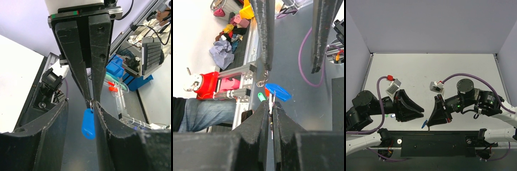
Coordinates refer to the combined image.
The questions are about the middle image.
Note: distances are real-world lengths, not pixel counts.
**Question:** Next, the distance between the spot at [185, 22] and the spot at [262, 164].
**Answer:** about 257.3 cm

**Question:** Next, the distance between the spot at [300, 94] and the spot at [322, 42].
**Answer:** about 50.1 cm

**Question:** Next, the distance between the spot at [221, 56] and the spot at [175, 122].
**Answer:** about 150.3 cm

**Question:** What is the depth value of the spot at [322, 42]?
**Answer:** about 9.7 cm

